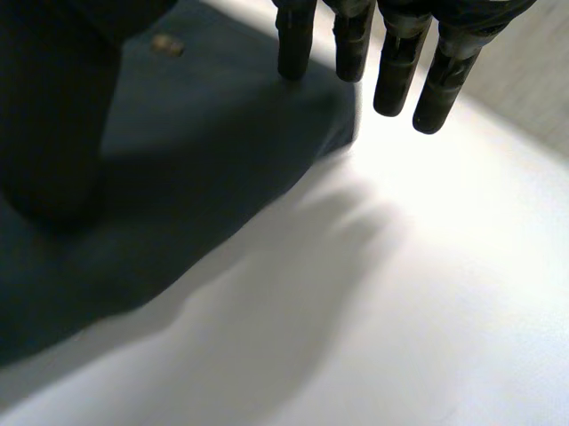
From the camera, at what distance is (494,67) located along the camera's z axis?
532mm

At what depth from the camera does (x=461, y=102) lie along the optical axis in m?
0.490

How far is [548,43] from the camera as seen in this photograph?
48.3 centimetres

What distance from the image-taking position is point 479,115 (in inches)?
18.44

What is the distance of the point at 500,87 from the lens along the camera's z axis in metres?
0.534

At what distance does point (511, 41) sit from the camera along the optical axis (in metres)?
0.509
